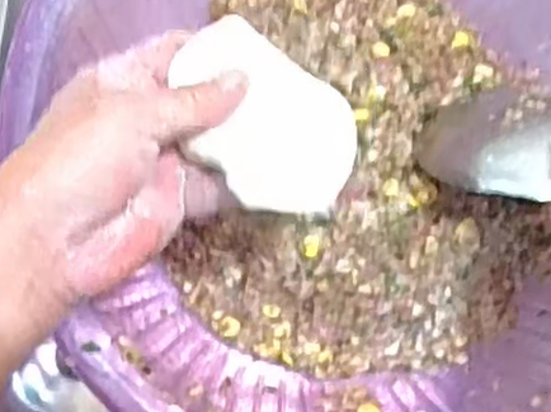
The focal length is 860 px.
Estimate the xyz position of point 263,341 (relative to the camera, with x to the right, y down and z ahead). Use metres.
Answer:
(-0.006, 0.073, 0.456)

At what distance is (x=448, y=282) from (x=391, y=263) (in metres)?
0.034

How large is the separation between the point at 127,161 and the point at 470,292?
0.218 metres

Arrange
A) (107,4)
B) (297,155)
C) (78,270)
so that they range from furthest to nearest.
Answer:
1. (107,4)
2. (297,155)
3. (78,270)

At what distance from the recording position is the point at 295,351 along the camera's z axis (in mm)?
454

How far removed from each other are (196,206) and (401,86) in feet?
0.489

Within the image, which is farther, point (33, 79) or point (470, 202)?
point (470, 202)

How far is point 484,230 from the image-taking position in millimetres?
445

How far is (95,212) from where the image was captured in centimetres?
30.3

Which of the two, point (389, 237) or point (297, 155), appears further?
point (389, 237)

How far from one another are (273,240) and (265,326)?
0.184 feet

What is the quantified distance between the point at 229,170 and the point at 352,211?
109mm

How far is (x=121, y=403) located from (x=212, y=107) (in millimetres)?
122

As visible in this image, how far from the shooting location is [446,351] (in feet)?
1.471

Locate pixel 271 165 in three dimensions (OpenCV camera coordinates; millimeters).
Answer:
(-2, -16, 337)

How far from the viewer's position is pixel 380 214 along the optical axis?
1.406 feet

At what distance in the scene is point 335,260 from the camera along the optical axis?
427 millimetres

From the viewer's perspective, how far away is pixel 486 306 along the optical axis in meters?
0.450

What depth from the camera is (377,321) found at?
1.476 ft

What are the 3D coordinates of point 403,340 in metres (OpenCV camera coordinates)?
(0.068, 0.071, 0.454)

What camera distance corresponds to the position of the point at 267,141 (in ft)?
1.124

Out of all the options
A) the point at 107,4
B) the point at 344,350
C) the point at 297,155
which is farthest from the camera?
the point at 344,350

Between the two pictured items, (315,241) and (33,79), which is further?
(315,241)
